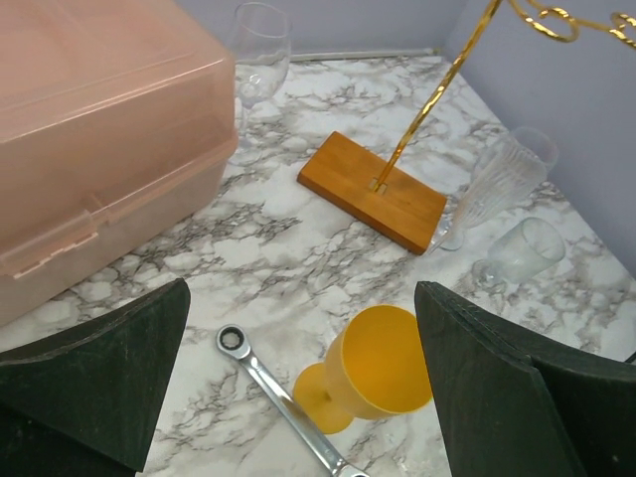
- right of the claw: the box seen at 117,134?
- no
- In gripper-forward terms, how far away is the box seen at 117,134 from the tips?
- 18 cm
